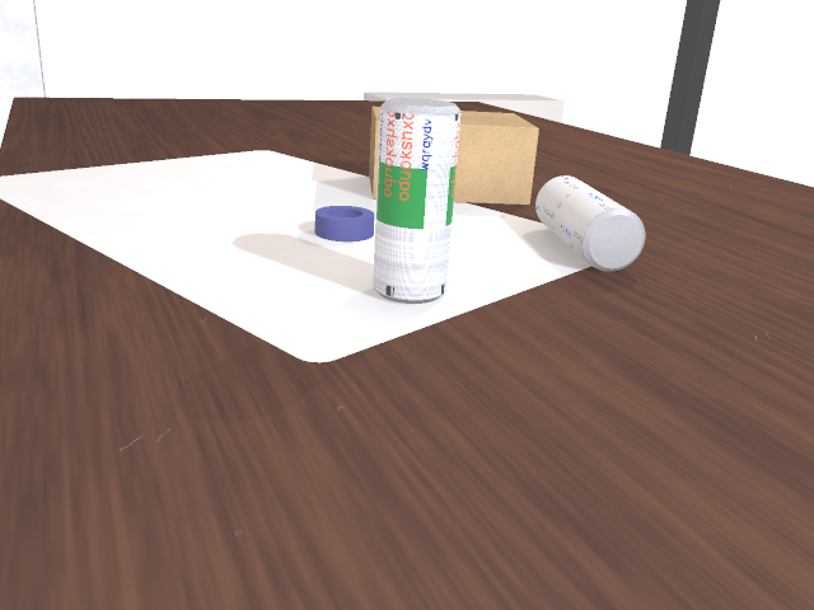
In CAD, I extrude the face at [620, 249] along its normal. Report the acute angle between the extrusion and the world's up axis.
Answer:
90°
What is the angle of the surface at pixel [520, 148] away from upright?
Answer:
0°
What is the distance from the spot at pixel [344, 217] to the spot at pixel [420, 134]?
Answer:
19.0 cm
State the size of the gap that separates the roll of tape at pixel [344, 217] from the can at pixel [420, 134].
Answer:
10.2 cm
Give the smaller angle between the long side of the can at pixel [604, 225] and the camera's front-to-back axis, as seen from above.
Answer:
9°
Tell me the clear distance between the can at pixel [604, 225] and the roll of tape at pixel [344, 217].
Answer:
15.8 cm
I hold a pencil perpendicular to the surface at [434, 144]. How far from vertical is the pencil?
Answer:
90°
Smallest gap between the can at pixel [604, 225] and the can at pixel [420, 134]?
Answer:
12.9 cm
